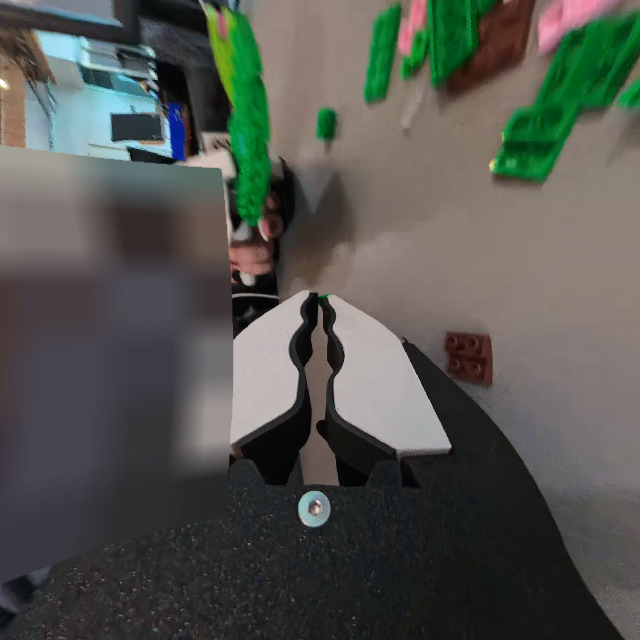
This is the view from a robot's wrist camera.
- From the camera, how far is the spot at (176, 624)?
- 4 cm
- How far is the spot at (361, 326) from where the picture was taken?
- 10 cm
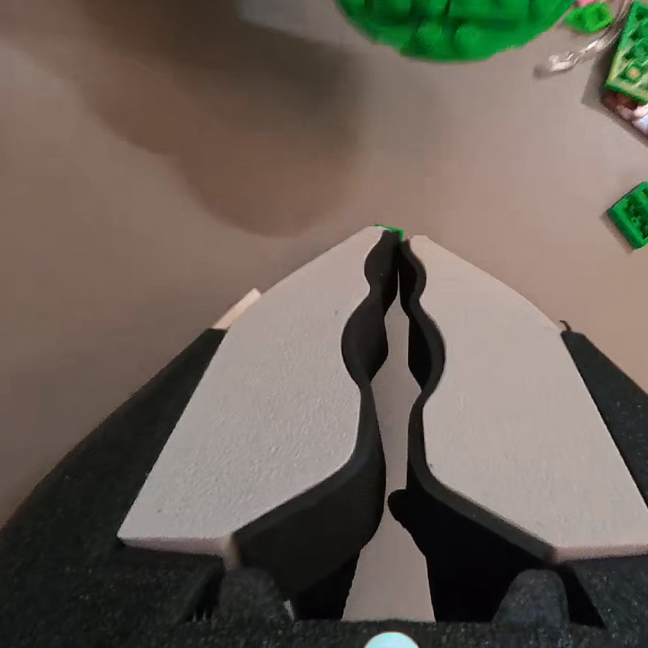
- From the camera, how far is the spot at (557, 488)?
- 7 cm
- How far is the spot at (414, 220) from where the picture was taken?
- 17 cm
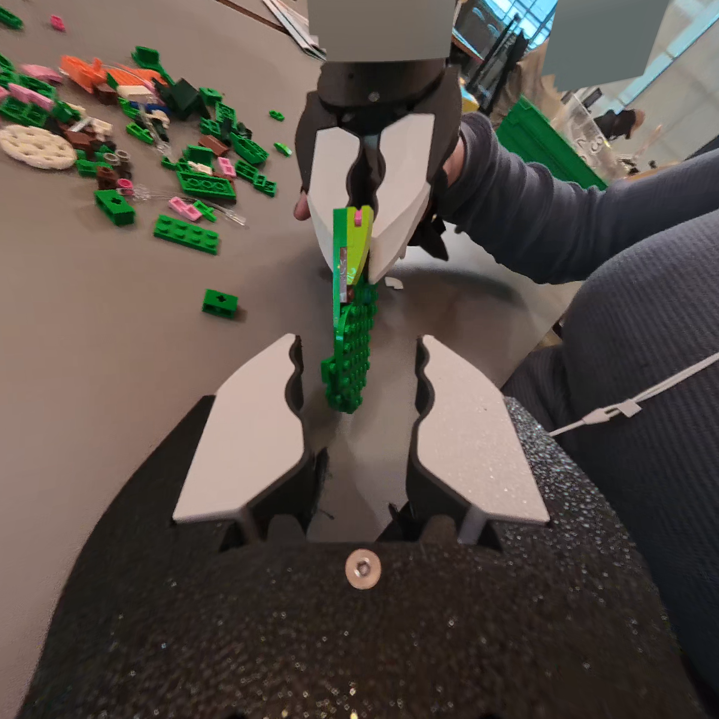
- From the camera, how far is the spot at (248, 69)?
- 33 cm
- How far is the spot at (275, 15) from where the picture was taken?
- 47 cm
